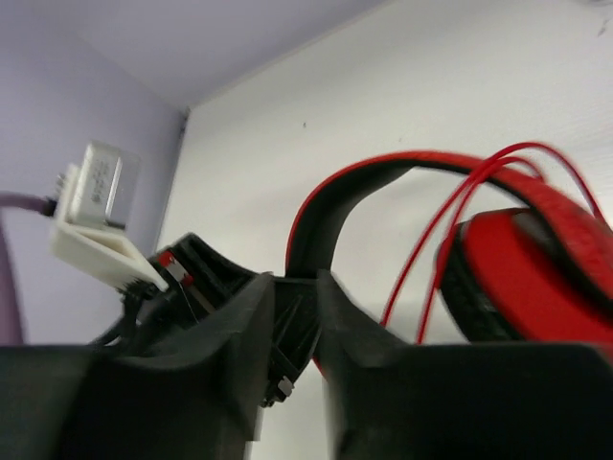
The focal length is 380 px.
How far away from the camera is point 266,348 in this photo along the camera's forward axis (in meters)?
0.136

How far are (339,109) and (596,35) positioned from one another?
285mm

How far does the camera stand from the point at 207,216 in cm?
61.6

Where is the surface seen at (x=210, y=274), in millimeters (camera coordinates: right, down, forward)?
(-51, 22, 197)

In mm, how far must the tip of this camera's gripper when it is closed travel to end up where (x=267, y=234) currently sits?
370

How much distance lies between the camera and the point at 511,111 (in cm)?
37.3

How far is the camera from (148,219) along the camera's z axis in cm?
72.3

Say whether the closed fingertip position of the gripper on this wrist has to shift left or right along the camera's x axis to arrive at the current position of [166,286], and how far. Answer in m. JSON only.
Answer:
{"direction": "left", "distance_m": 0.063}

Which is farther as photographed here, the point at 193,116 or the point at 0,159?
the point at 193,116

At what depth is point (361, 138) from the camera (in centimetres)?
48.0

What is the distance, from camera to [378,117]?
0.475 m

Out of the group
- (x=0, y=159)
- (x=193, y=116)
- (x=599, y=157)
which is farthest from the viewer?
(x=193, y=116)

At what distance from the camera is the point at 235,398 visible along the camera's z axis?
8.2 centimetres

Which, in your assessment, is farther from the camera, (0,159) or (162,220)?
(162,220)

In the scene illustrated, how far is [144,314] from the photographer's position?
190 mm

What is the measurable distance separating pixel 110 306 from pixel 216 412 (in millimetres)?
662

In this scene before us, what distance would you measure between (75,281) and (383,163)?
0.587 m

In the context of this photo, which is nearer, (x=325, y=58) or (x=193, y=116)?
(x=325, y=58)

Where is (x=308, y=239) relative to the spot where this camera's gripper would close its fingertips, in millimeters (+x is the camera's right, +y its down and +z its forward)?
(6, -15, 94)

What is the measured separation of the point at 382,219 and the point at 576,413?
0.392 m

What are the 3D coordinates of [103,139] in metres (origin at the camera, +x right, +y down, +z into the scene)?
(-0.367, -0.168, 0.675)

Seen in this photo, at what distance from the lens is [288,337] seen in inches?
8.82

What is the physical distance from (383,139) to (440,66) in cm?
10.8

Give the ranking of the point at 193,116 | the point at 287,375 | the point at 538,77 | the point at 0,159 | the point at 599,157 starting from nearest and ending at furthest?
the point at 287,375
the point at 599,157
the point at 538,77
the point at 0,159
the point at 193,116

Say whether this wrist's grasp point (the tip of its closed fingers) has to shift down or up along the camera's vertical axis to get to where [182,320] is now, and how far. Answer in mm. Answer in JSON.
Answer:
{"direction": "down", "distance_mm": 23}

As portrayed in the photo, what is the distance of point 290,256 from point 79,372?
0.712 ft

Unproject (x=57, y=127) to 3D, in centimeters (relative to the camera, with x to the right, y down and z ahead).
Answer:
(-41.2, -17.3, 61.6)
